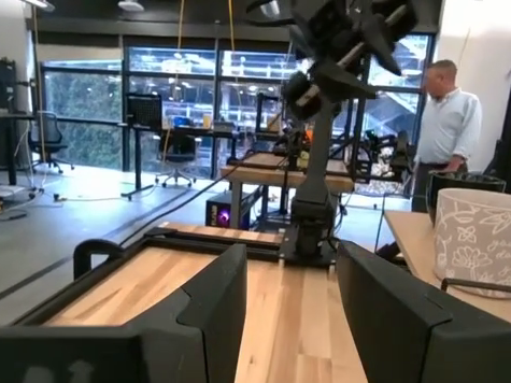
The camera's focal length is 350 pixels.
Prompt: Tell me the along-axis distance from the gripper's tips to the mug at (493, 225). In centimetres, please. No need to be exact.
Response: 20 centimetres along the approach axis.

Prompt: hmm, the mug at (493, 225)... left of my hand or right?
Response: Right!

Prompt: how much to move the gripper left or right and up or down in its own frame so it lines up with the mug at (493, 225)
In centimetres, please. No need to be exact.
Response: The gripper should go 21 centimetres to the right and 8 centimetres down.

